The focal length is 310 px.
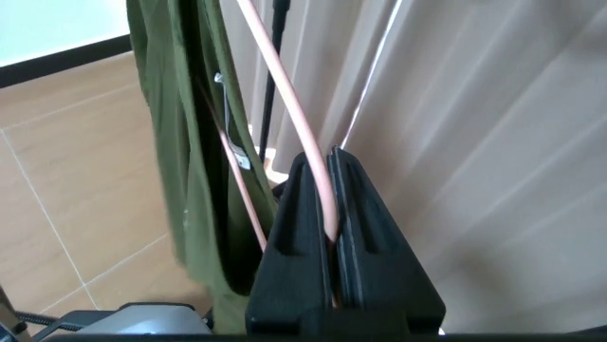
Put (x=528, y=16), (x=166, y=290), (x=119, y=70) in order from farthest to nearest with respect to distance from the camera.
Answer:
(x=119, y=70), (x=166, y=290), (x=528, y=16)

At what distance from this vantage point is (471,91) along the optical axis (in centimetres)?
56.4

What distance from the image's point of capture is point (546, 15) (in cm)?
43.4

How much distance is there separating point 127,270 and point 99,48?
3.812 feet

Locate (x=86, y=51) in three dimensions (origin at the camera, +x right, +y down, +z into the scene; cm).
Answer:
(-106.5, -59.2, 150.0)

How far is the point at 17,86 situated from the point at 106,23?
493mm

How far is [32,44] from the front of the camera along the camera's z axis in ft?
4.513

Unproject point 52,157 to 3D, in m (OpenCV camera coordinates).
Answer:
(-0.994, -0.058, 1.208)

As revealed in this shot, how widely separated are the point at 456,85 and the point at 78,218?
1245mm

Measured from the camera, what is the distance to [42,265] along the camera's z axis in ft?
3.235

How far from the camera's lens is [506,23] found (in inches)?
18.54

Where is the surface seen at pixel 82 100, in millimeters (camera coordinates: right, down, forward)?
(-1001, -325, 1381)

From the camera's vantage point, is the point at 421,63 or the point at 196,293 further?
the point at 196,293

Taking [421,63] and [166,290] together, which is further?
[166,290]

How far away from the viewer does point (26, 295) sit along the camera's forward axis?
0.935 m

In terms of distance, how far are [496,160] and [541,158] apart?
0.235 ft

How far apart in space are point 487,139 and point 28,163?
5.049 feet

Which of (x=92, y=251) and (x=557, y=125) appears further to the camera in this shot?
(x=92, y=251)

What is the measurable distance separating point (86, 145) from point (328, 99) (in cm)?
105.1

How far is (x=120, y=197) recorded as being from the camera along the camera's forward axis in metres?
1.143

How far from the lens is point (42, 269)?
0.979 metres

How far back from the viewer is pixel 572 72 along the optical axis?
17.81 inches

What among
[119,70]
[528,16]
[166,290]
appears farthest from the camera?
[119,70]
